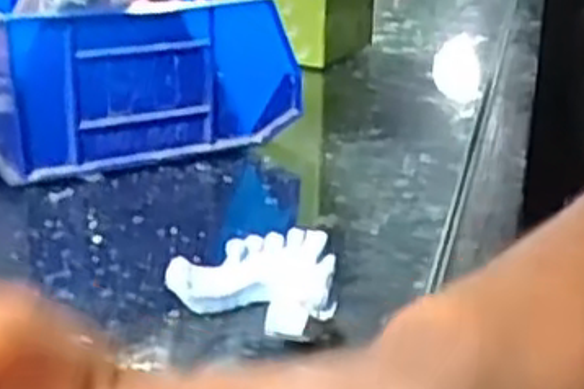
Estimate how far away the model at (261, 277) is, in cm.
38.6
